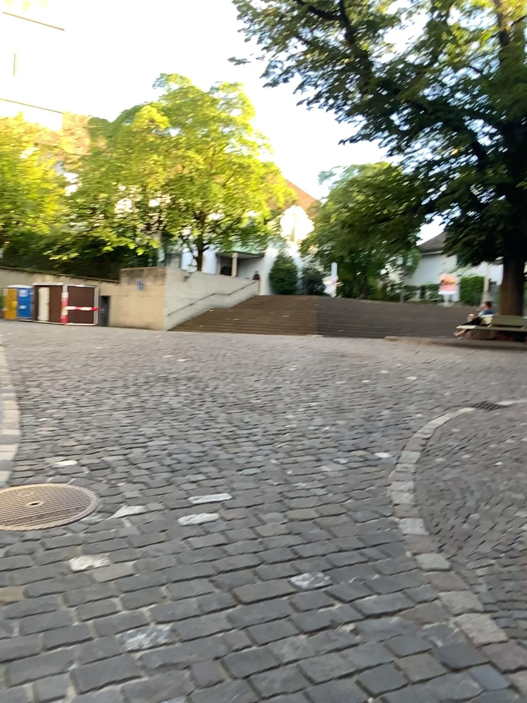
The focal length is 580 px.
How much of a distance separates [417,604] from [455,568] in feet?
1.41

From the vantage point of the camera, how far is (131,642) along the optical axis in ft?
7.09

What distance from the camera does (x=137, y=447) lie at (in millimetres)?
4574

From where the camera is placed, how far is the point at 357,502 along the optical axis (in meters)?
3.72

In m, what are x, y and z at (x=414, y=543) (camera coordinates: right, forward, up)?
(0.82, 3.16, -1.08)

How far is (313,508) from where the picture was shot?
3578 mm

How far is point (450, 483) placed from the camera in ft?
13.4

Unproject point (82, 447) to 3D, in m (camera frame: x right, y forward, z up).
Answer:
(-1.40, 4.52, -0.80)

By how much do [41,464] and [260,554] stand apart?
6.51 ft

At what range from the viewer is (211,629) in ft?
7.47

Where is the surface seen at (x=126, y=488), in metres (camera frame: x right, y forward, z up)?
(-0.86, 3.70, -0.92)

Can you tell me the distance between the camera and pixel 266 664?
6.84 ft

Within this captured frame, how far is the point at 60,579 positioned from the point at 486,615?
1850 mm

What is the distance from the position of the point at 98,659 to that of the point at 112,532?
40.7 inches

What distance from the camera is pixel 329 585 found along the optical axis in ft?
8.77

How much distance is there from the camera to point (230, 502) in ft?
11.7
